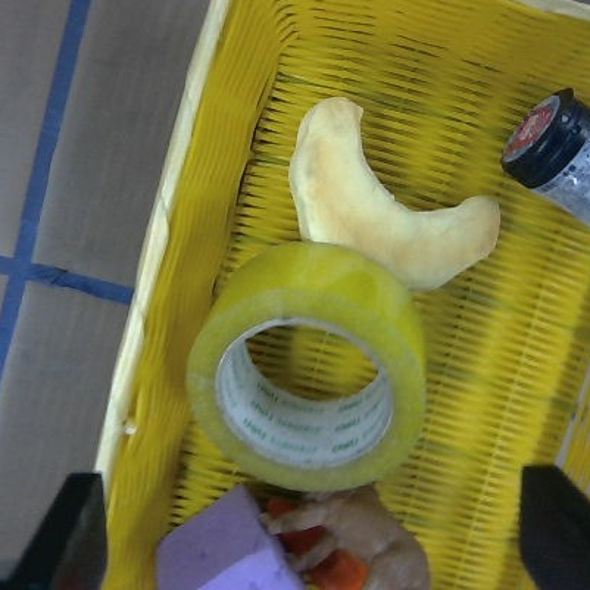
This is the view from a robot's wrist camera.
the wicker basket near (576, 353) horizontal side vs hand	Right
the wicker basket along-axis offset from fingertips	0.224 m
fingertip distance (the tape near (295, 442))	0.186 m
